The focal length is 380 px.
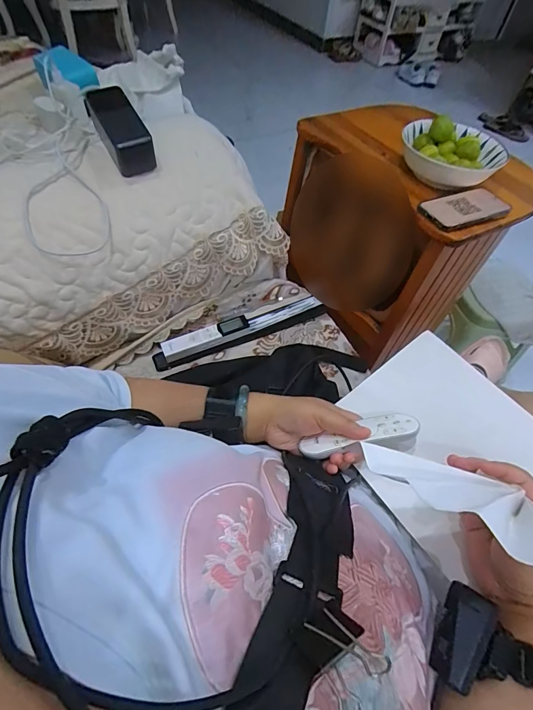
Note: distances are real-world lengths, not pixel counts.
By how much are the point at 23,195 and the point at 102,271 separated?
0.460ft

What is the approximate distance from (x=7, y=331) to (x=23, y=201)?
0.595ft

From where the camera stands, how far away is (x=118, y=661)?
17.0 centimetres

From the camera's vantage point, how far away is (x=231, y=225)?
621 millimetres

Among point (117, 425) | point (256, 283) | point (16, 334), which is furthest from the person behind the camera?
point (256, 283)

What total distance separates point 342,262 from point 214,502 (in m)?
0.77

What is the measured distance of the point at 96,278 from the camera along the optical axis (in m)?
0.55

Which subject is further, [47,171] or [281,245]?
[281,245]

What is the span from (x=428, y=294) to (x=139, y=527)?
691 mm

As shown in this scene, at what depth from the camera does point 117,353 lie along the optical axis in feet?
2.08

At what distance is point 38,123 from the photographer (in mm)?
685

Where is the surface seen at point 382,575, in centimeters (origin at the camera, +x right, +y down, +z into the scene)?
(9.2, 17.6, 30.1)

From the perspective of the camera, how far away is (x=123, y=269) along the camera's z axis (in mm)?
564

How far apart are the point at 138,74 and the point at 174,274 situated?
2.257ft

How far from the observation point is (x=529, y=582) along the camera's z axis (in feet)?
1.05

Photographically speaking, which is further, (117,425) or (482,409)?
(482,409)

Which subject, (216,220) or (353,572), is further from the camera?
(216,220)

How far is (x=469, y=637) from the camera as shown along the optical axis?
29.2cm

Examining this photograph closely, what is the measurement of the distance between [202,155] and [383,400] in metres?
0.46

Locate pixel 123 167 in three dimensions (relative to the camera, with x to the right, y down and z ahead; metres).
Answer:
(-0.207, -0.272, 0.548)

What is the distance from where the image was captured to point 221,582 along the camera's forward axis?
0.714 feet

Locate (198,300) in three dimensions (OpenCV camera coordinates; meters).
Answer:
(-0.120, -0.097, 0.667)

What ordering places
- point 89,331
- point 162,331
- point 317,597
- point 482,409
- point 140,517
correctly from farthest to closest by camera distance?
point 162,331 > point 89,331 > point 482,409 > point 317,597 > point 140,517
